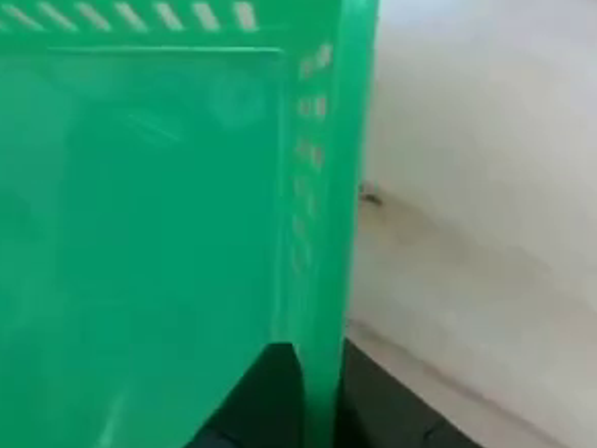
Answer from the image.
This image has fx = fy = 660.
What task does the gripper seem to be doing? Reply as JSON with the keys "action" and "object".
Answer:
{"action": "grasping or moving", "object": "green plastic container"}
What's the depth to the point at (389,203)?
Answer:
Depth: 14.9 cm.
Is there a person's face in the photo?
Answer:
No, there is no face in the photo.
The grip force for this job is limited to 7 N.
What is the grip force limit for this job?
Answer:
The grip force limit is 7 N.
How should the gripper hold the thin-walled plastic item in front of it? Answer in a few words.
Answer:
Gently, by its rim or edge.
